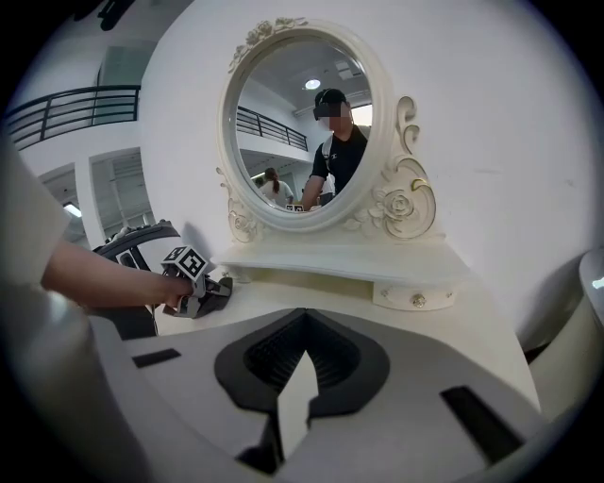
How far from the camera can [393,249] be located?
295 mm

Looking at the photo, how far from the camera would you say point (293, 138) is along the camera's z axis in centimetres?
460.1

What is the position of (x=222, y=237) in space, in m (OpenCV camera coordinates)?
(-0.419, -0.016, 0.655)

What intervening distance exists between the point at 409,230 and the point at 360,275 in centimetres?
16.1

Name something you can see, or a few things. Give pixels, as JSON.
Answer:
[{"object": "mirror", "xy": [293, 122]}]

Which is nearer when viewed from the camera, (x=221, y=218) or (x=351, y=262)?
(x=351, y=262)

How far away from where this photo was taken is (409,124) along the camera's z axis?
197mm

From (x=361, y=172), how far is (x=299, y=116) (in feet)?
20.16

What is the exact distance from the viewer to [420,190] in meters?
0.24

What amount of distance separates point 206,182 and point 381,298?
0.79m

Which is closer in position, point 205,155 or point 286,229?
point 286,229

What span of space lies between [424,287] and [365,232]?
17.8 centimetres

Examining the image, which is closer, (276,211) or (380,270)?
(380,270)

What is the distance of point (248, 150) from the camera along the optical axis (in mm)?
2988

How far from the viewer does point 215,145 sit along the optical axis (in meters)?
0.45

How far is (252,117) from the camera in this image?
10.154 ft

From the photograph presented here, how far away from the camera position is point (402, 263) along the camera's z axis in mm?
240

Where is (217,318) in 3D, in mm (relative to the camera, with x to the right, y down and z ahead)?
(-238, 210, 321)
